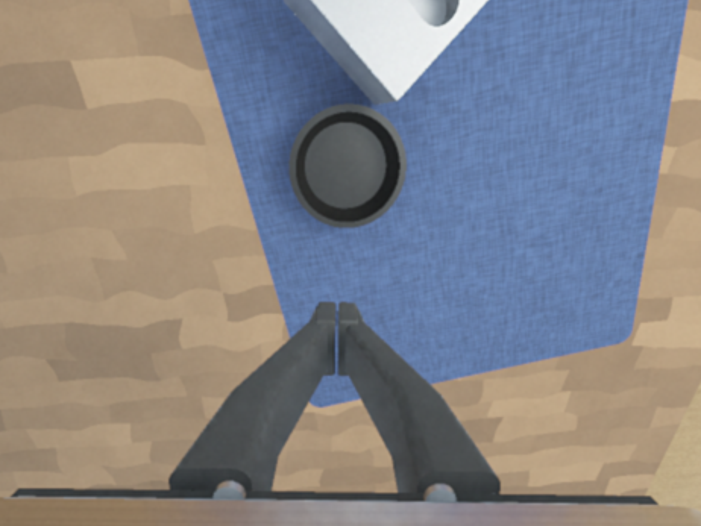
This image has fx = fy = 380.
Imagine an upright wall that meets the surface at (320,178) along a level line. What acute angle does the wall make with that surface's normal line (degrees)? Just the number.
0
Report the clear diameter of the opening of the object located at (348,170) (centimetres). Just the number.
6.2
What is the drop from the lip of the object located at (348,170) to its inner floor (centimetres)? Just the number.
1.5
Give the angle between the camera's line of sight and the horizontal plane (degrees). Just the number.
69
